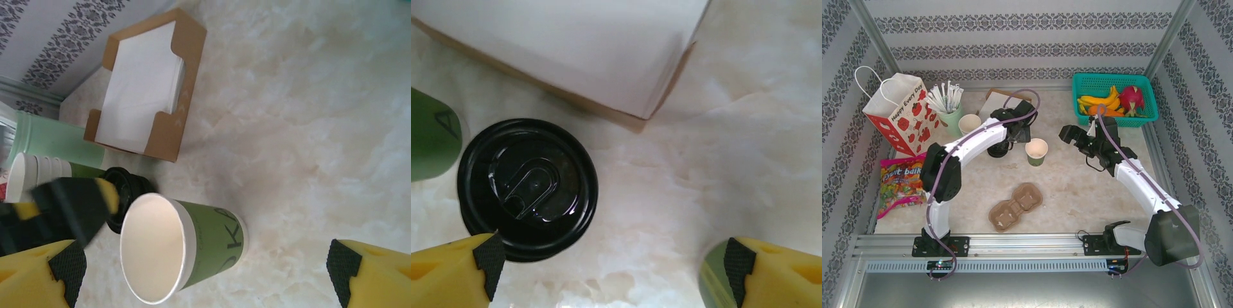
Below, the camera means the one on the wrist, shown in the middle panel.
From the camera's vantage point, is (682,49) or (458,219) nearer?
(682,49)

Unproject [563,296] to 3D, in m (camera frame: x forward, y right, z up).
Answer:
(0.207, -0.040, -0.116)

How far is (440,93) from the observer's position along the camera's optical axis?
0.716 ft

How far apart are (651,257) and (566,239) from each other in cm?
7.7

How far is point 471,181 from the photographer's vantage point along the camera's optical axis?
6.36 inches

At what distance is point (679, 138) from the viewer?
0.684 feet

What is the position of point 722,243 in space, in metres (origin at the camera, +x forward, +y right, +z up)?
(0.204, 0.090, -0.071)

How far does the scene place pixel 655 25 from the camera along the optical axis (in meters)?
0.174

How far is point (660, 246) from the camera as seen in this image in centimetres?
20.6

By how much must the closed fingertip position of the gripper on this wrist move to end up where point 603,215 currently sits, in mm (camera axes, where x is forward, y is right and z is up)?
(115, -8, -15)

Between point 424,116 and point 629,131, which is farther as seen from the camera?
point 629,131

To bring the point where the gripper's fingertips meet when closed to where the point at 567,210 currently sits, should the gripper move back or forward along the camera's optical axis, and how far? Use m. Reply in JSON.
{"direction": "forward", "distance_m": 0.087}

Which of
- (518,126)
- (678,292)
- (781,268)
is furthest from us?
(678,292)

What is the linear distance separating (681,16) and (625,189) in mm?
134

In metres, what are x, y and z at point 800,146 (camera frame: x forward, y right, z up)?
(0.204, 0.154, 0.008)

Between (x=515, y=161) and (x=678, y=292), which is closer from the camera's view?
(x=515, y=161)

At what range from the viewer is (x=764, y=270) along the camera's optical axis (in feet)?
0.235

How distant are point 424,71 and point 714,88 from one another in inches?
9.89

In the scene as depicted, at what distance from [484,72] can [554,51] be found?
8.1 centimetres

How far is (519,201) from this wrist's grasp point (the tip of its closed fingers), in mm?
106

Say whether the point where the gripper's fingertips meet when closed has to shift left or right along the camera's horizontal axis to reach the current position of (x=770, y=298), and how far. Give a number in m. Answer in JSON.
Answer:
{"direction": "right", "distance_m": 0.043}

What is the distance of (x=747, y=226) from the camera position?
0.204 m

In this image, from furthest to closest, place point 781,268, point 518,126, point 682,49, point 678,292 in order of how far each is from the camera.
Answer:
point 678,292 > point 682,49 > point 518,126 > point 781,268

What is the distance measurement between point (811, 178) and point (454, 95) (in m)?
0.307

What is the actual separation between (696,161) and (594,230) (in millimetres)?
102

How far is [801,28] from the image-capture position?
0.207 metres

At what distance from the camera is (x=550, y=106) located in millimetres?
214
